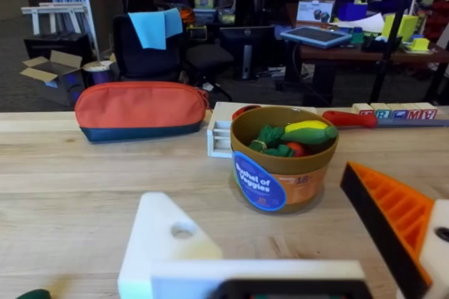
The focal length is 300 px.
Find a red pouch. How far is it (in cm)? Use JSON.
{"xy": [142, 108], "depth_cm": 55.0}
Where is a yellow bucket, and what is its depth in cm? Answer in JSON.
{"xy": [280, 179], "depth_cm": 36.4}
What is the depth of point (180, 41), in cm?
209.1
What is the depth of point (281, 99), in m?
2.73
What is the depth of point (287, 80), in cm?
281.9
